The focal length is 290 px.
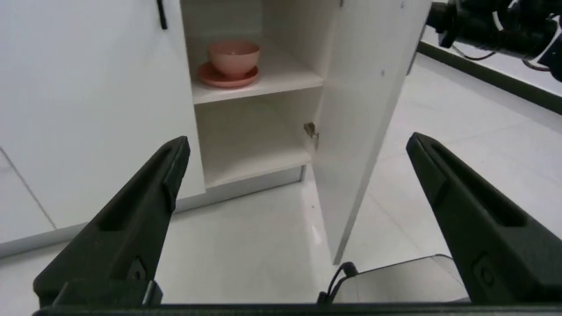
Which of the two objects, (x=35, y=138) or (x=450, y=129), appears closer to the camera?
(x=35, y=138)

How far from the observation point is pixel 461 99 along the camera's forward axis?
170.4 centimetres

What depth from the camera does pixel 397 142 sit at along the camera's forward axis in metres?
1.31

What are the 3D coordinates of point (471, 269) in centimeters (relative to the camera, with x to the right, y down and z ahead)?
(5.9, 3.3, 8.9)

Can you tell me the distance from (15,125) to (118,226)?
2.198 feet

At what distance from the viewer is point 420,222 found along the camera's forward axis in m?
0.97

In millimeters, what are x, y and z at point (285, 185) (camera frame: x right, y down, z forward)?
(13, 82, 1037)

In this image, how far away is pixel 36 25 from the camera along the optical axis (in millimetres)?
478

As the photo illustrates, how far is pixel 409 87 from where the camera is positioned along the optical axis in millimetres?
1778

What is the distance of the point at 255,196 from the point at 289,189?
12.4 cm

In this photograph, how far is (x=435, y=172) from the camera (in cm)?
10.9

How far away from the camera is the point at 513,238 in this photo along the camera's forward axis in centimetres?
7.6

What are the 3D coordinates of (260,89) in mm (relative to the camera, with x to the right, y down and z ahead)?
(-57, -195, 755)

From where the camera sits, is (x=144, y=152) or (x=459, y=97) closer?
(x=144, y=152)

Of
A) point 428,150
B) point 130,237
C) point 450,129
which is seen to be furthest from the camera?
point 450,129

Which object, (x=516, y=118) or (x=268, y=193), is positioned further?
(x=516, y=118)

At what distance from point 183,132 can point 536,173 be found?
142.2 cm

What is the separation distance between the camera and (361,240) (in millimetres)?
896

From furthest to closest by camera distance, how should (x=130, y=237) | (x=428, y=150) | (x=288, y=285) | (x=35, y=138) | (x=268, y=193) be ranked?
1. (x=268, y=193)
2. (x=288, y=285)
3. (x=35, y=138)
4. (x=428, y=150)
5. (x=130, y=237)

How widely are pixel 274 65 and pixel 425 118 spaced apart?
39.16 inches

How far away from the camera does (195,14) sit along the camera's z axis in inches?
39.85

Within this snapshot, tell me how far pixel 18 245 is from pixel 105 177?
0.33m

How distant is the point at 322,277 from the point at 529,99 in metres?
1.77
